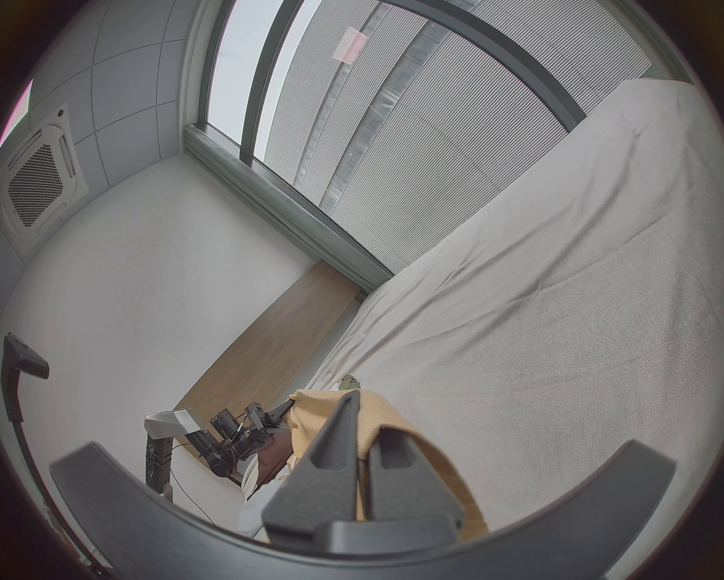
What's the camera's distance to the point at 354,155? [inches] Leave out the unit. 39.8
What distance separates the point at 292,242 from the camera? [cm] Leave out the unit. 154.3
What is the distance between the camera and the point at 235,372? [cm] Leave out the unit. 90.6
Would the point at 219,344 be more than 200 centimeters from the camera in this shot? no
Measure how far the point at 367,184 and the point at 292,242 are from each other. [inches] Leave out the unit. 31.4
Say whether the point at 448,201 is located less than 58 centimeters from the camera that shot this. no
